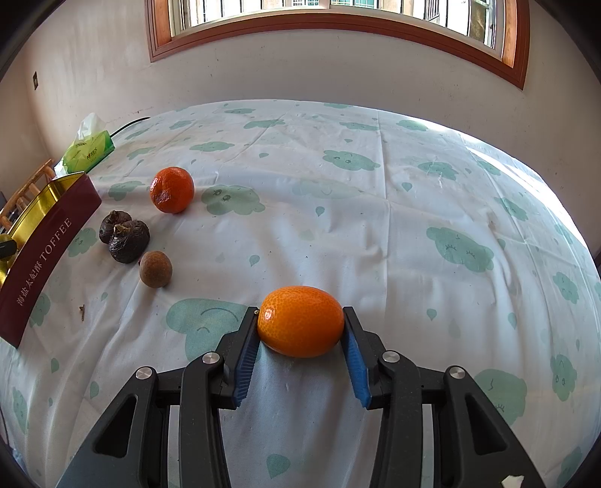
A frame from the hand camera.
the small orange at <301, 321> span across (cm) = 4
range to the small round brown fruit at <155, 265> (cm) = 13
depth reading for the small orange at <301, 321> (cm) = 10
